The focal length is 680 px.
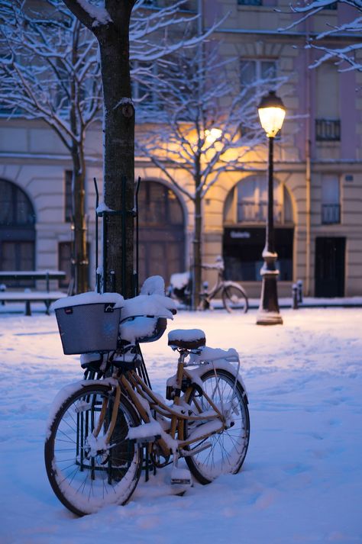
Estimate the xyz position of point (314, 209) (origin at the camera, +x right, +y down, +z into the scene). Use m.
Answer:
(5.05, -2.37, 25.72)

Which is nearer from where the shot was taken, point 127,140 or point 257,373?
point 127,140

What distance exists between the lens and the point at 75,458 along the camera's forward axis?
3.98 metres

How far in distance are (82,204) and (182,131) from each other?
419 inches

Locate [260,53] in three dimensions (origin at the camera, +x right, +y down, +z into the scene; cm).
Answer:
(293, -810, 2516)

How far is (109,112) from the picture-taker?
462cm

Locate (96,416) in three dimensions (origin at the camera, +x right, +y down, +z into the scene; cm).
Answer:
(-69, 119, 557)

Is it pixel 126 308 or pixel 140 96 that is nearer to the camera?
pixel 126 308

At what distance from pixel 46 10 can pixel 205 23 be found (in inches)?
226

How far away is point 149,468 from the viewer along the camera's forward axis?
4207 millimetres

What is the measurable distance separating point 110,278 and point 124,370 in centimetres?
87

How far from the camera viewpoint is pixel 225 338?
11.6 m

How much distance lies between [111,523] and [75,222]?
11135mm

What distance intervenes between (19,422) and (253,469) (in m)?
2.25

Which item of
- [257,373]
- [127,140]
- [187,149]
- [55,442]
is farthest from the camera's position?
[187,149]

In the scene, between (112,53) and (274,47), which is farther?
(274,47)

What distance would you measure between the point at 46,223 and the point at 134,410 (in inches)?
799

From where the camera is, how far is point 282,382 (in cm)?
768

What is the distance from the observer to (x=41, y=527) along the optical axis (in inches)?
137

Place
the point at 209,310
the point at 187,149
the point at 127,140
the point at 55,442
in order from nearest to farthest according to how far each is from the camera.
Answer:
the point at 55,442 < the point at 127,140 < the point at 209,310 < the point at 187,149

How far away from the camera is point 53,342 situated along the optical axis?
11.3m

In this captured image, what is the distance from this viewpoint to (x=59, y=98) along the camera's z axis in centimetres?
2338

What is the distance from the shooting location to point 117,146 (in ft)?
15.1
